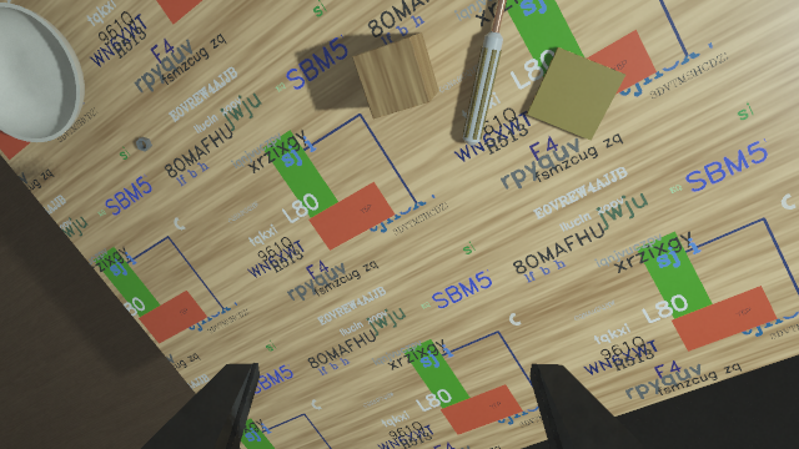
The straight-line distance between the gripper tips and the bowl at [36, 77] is 17.1 inches.
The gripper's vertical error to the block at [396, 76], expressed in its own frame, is 0.4 inches up.
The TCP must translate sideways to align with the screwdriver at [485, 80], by 2.3 inches to the right.
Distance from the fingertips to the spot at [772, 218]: 13.8 inches.
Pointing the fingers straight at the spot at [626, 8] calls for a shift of 5.6 inches to the right and 1.8 inches up.
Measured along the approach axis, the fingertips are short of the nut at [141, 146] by 12.4 inches.
